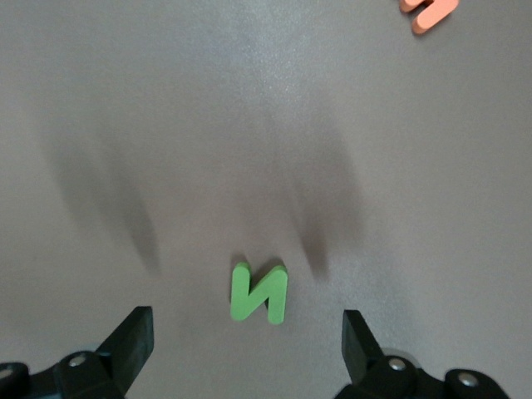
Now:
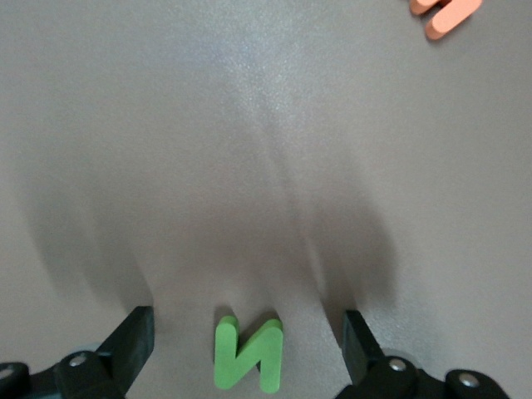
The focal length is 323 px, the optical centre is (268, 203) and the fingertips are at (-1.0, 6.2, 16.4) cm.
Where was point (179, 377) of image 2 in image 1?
[201, 312]
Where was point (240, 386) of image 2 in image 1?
[251, 320]
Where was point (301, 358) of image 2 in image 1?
[301, 298]
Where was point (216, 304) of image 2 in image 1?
[231, 251]
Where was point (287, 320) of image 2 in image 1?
[290, 266]
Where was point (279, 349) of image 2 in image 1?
[284, 288]
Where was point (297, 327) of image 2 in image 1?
[298, 272]
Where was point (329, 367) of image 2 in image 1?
[324, 306]
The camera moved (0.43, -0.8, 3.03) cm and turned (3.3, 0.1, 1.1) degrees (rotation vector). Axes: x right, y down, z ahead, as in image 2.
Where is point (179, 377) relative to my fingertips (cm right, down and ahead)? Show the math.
In image 1: (201, 312)
Lens distortion: small
Without the rotation = (201, 312) rotated by (-3.3, -0.1, -1.1) degrees = (201, 335)
Parallax in y = 335 - 377 = -42 px
Pixels from centre = 335 - 203 = 132 px
Depth = (focal length * move down - pixels from centre * move ahead) / parallax = (323 * (-0.8) - 132 * 3.03) / (-42) = (-258.4 - 399.96) / (-42) = -658.36 / (-42) = 15.7 cm
Right of the camera ~ -4.4 cm
Down from the camera ~ 8.6 cm
Offset = (right, down, depth) - fingertips = (-4.4, 8.6, 15.7) - (-1.0, 6.2, 16.4) = (-3.4, 2.4, -0.7) cm
If I closed now, would that point be between the fingertips? no
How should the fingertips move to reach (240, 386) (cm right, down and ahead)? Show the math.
In image 1: (251, 320)
Lens distortion: small
Without the rotation = (251, 320) rotated by (-3.3, -0.1, -1.1) degrees = (253, 342)
Parallax in y = 342 - 386 = -44 px
Pixels from centre = 342 - 203 = 139 px
Depth = (focal length * move down - pixels from centre * move ahead) / parallax = (323 * (-0.8) - 139 * 3.03) / (-44) = (-258.4 - 421.17) / (-44) = -679.57 / (-44) = 15.4 cm
Right of the camera ~ -1.3 cm
Down from the camera ~ 8.9 cm
Offset = (right, down, depth) - fingertips = (-1.3, 8.9, 15.4) - (-1.0, 6.2, 16.4) = (-0.3, 2.7, -1.0) cm
If I closed now, would that point be between the fingertips? no
